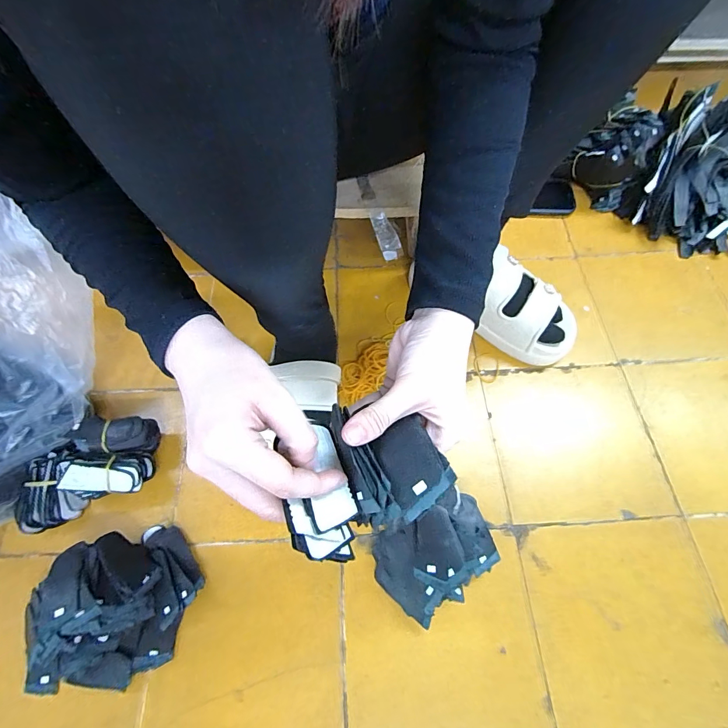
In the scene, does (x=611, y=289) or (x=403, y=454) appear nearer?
(x=403, y=454)

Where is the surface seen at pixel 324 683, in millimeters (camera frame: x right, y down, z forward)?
(-40, 322, 384)

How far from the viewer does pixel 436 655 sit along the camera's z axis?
393 millimetres

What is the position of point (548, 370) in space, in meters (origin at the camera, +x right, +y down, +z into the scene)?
(0.259, 0.009, 0.537)

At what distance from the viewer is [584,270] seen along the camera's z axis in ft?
2.002

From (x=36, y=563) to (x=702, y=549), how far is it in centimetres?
75.4

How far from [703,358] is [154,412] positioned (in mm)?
762

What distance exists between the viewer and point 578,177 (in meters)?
0.667

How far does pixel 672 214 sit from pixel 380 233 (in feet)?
1.518

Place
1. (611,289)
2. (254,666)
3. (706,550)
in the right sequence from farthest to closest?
(611,289), (706,550), (254,666)

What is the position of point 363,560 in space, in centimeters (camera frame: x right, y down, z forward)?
(-0.1, 22.1, 43.1)

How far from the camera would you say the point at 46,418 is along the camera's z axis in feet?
1.486

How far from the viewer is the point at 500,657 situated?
390 millimetres

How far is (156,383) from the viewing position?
54.4 centimetres

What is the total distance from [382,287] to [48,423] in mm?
475

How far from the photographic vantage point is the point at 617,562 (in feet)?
1.392

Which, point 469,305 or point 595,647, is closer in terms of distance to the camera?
point 469,305

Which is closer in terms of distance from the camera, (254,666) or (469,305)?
(469,305)

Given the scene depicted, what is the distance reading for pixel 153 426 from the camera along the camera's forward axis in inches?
18.41

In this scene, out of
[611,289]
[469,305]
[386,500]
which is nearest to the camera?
[386,500]

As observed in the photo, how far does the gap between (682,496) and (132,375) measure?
0.734 meters

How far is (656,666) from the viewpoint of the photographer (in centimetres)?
37.9

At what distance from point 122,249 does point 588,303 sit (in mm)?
596
